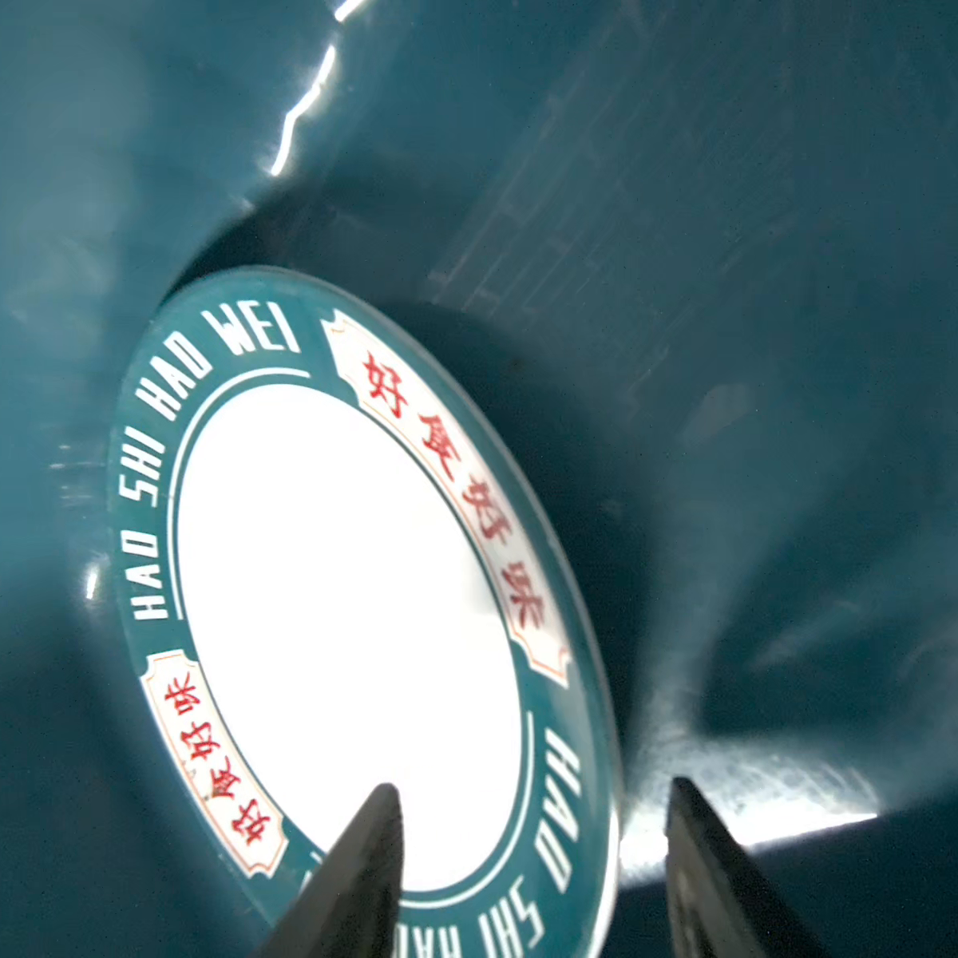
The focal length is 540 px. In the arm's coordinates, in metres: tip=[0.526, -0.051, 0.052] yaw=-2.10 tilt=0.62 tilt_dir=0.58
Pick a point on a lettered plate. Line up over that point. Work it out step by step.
Lettered plate: at (355, 616)
Where the gripper would land: (553, 767)
Gap right in the picture ≈ -0.061 m
Gap up in the picture ≈ 0.013 m
Picture right, in the arm's axes = (cos(yaw), sin(yaw)) = (cos(-2.10), sin(-2.10)) = (-0.505, -0.863)
Picture up, in the arm's axes = (-sin(yaw), cos(yaw)) = (0.863, -0.505)
Move = gap right · picture right + gap up · picture up = -0.061 · (-0.505, -0.863) + 0.013 · (0.863, -0.505) = (0.042, 0.046) m
New position = tip + move = (0.526, -0.051) + (0.042, 0.046) = (0.568, -0.005) m
Length of the move = √(0.042² + 0.046²) = 0.062 m
Already lined up (within 0.02 m)? 0.062 ≥ 0.02, so no
